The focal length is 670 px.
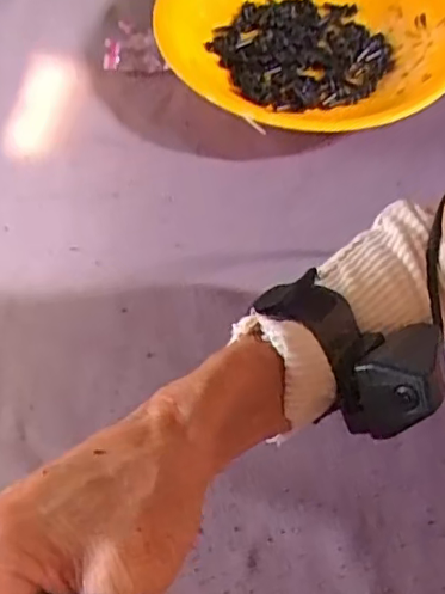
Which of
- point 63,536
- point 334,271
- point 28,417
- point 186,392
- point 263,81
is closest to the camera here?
point 63,536

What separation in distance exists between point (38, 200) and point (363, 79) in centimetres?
28.6

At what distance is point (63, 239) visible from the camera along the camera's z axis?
49.9 centimetres

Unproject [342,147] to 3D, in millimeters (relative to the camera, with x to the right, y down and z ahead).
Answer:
(95, -113, 549)

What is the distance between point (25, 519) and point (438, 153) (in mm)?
469

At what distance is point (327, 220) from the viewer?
504 millimetres

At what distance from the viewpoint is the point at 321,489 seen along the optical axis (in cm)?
38.2

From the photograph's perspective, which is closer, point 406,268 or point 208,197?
point 406,268

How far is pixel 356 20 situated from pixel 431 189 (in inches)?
7.68

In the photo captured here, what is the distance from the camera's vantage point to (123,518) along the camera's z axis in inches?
7.70

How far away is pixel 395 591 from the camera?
0.346 meters

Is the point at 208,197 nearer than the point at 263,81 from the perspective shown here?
Yes

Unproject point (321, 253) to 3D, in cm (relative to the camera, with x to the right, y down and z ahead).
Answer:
(7.2, -2.9, 49.6)

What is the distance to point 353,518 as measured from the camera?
37.1cm

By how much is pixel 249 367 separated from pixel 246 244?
0.243m

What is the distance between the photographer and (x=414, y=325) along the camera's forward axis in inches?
12.75

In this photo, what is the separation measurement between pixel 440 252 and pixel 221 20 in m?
0.362

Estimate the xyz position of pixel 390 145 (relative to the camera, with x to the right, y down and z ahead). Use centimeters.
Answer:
(13.5, -11.8, 55.9)

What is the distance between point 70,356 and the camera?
0.441 meters

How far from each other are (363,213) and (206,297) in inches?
5.50

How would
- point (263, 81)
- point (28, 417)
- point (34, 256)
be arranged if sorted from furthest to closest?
point (263, 81)
point (34, 256)
point (28, 417)

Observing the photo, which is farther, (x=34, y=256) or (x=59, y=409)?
(x=34, y=256)

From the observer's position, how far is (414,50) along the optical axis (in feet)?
1.998
